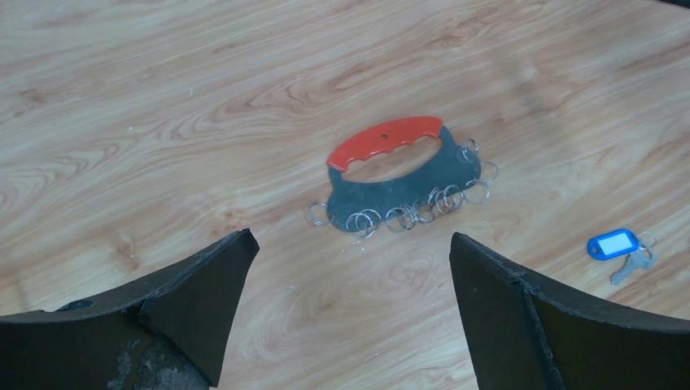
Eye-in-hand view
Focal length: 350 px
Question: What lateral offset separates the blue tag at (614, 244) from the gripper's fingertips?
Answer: right: 0.245 m

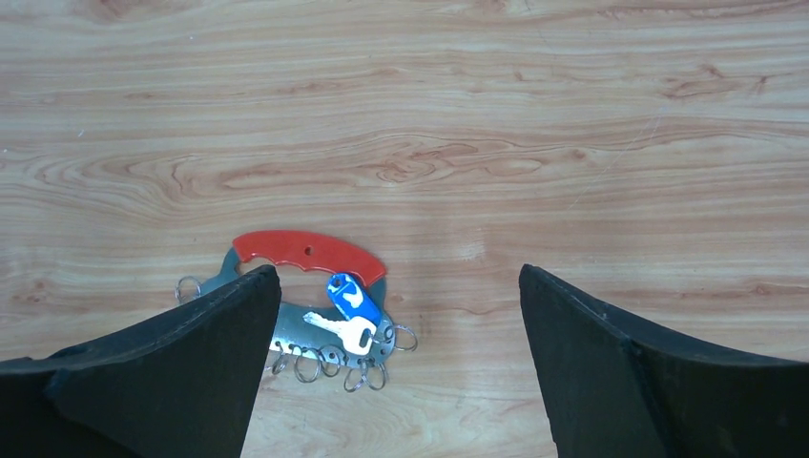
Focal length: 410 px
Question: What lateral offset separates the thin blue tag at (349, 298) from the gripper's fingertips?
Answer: left: 0.031 m

